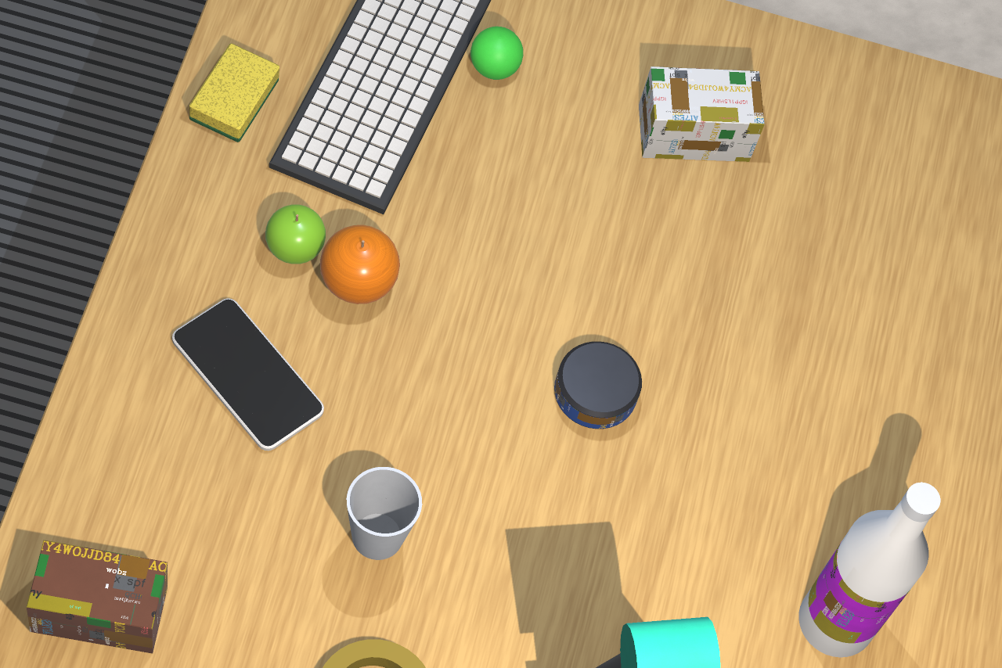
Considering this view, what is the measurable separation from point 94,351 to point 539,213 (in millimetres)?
486

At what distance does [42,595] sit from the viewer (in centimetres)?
212.5

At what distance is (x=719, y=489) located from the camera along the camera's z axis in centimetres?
233.2

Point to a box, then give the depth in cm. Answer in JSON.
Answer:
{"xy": [701, 114], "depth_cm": 244.4}

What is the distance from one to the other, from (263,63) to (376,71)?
0.120 m

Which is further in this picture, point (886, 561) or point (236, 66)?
point (236, 66)

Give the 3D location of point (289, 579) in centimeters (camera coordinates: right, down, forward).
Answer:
(-20.2, 23.4, 223.3)

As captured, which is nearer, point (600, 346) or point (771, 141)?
point (600, 346)

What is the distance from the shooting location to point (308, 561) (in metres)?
2.244

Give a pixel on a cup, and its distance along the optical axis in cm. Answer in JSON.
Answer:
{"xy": [382, 511], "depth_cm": 226.6}

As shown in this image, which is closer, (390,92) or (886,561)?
(886,561)

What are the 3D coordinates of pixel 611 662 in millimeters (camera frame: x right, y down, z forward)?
(90, 266, 1895)

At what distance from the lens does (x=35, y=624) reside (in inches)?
84.92

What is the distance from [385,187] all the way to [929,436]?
61.5 cm

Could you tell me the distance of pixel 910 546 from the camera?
2071mm

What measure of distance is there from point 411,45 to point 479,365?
381mm

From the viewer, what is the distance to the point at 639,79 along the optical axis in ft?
8.357

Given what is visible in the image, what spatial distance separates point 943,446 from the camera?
2.385 m

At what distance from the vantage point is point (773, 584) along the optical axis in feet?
7.519
